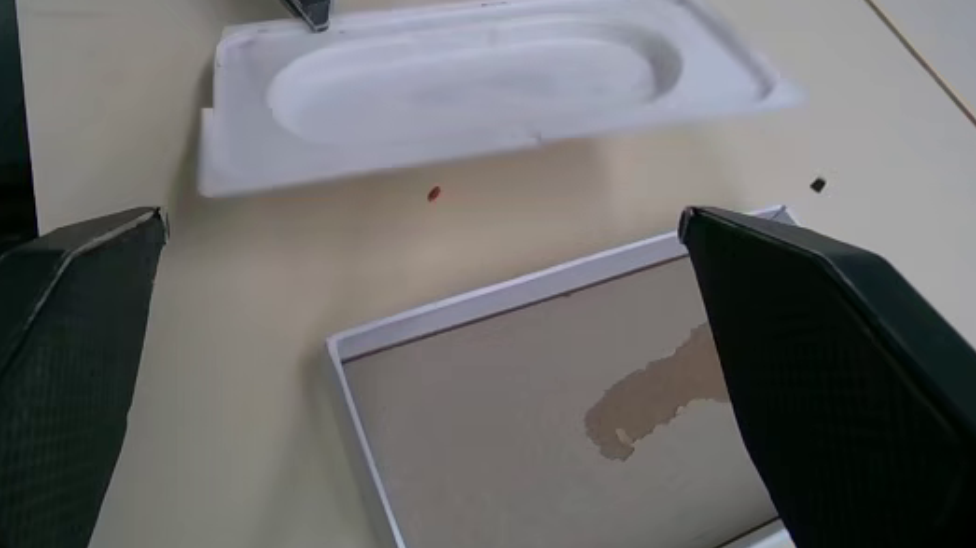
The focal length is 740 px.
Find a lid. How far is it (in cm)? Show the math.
Position in the image: (411, 86)
Edges: (205, 114), (738, 38)
Size in the image = √((738 - 205)² + (114 - 38)²) = 538 px
Physical size ≈ 19.4 cm
Distance = focal length × physical size / size in the image = 740 × 19.4 / 538 = 26.7 cm
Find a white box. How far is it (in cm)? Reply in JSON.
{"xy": [432, 319], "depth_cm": 21.9}
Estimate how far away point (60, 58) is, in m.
0.261
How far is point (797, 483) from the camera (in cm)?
7.4
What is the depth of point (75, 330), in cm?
7.0
